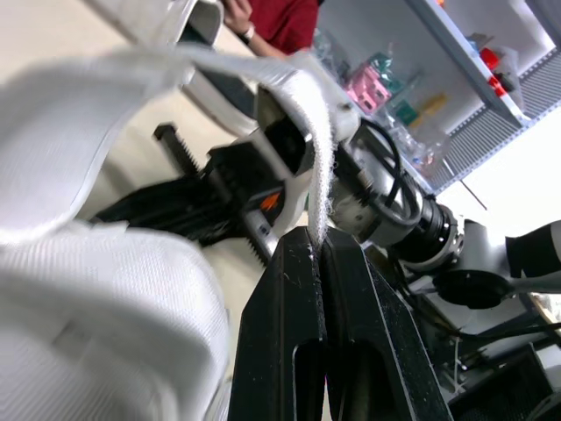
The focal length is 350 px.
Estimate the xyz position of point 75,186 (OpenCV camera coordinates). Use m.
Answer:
(-0.069, -0.009, 0.115)

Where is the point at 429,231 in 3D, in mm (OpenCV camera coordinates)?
(125, 16, 290)

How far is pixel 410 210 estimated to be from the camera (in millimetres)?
271

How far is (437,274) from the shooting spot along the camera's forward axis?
317mm

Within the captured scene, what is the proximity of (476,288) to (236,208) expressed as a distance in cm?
24.1

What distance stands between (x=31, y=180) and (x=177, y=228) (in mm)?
73

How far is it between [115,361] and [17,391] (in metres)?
0.026

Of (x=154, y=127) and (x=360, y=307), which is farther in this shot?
(x=154, y=127)

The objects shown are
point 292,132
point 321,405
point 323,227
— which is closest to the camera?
point 321,405

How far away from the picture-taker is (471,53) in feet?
4.119

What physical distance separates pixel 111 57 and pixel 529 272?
337mm

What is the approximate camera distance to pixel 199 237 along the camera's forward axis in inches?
7.35

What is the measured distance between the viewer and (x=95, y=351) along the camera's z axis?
11.5 centimetres

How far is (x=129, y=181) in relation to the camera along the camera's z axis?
221 millimetres

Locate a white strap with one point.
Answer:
(321, 149)

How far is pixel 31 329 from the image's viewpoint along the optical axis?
10.9cm

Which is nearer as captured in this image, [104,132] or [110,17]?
[104,132]

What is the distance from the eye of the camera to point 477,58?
4.131 feet
